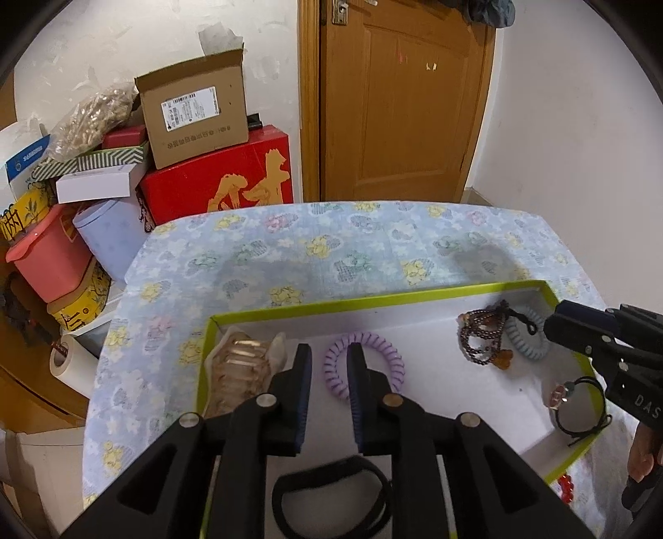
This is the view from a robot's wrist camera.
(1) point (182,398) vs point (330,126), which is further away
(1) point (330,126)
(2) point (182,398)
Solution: (1)
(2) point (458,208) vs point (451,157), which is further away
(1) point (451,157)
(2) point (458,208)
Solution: (1)
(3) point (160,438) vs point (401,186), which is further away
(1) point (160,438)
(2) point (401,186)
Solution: (2)
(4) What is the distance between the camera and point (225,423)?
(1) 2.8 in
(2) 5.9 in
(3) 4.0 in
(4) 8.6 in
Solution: (1)
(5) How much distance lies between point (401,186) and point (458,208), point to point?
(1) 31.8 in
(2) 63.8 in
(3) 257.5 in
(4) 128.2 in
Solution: (1)
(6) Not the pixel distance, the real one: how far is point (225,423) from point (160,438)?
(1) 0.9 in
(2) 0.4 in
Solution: (1)
